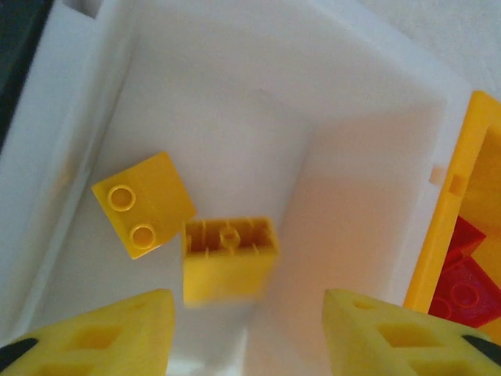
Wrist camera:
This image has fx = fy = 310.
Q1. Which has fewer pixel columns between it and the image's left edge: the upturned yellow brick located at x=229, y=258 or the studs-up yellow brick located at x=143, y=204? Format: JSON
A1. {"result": "the studs-up yellow brick"}

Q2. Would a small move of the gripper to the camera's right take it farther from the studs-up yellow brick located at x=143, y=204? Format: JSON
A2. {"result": "yes"}

